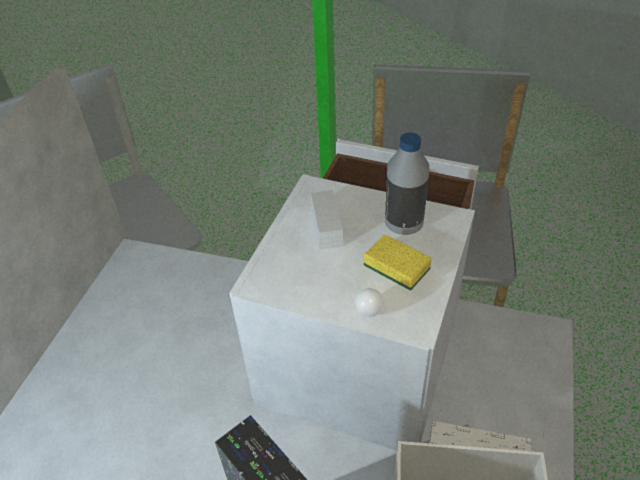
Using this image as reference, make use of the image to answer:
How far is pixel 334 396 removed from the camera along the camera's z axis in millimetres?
998

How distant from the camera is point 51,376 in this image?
1181 millimetres

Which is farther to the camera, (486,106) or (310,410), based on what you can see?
(486,106)

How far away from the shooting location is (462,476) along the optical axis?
3.042 ft

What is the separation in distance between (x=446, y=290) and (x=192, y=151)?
220.0cm

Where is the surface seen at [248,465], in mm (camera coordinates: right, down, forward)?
(-85, 268, 738)

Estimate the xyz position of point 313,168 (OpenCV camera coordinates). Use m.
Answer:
(-0.029, -0.319, 2.771)

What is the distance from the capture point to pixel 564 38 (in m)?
2.95

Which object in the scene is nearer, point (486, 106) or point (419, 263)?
point (419, 263)

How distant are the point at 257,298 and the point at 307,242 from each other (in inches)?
5.21

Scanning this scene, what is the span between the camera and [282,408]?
1.09m

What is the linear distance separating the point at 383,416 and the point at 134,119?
2.52 m

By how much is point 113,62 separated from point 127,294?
8.488 feet

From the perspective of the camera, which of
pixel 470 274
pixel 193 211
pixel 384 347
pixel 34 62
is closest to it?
pixel 384 347

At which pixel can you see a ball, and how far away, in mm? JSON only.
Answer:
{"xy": [369, 302], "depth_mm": 842}

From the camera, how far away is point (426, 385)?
88.9 cm

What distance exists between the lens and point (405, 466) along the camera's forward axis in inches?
36.37

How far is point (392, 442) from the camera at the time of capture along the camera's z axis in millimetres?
1033
